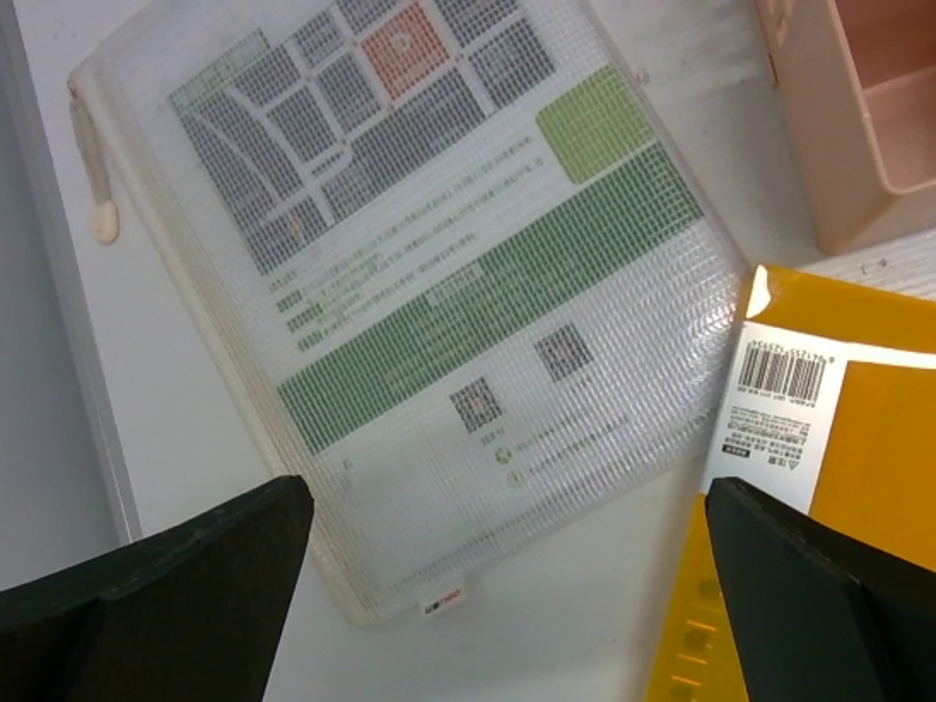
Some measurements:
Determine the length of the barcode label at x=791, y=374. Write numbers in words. Three centimetres.
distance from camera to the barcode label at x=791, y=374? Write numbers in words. Twenty-six centimetres.
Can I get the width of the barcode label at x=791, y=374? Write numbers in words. Two centimetres.
